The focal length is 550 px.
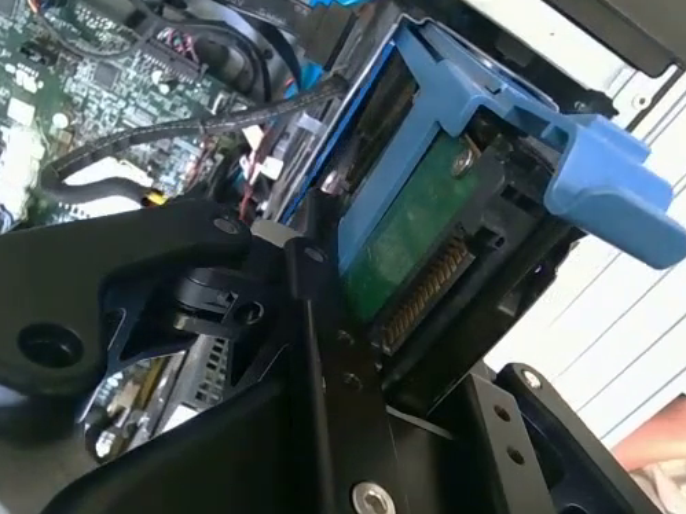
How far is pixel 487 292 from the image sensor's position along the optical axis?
0.308 ft

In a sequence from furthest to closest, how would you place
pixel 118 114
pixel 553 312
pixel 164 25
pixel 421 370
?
pixel 553 312
pixel 118 114
pixel 164 25
pixel 421 370

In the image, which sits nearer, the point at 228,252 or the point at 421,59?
the point at 228,252

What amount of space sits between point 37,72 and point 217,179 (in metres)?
0.125

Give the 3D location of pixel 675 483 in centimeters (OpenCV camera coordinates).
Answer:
(35.5, 24.1, 57.7)

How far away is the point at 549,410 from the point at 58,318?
9.1 cm

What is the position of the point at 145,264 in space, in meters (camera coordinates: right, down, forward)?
(-0.033, 0.001, 0.090)

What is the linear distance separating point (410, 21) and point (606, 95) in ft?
0.197

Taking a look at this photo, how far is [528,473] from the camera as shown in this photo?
3.38 inches

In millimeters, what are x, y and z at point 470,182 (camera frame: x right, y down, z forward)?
(22, -13, 96)

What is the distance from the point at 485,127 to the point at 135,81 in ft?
0.839

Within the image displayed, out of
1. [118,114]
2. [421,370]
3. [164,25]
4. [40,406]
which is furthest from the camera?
[118,114]

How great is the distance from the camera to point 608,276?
1.216 feet

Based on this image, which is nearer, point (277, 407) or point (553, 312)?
point (277, 407)

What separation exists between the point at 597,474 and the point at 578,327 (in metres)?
0.321

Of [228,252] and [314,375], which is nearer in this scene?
[314,375]

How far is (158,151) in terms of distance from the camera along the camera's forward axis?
32.1cm

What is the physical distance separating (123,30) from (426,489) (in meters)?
0.290

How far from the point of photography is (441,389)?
103mm

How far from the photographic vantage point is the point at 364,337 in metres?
0.097

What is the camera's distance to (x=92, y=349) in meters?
0.069

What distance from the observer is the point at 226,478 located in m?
0.067

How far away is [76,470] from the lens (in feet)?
0.212
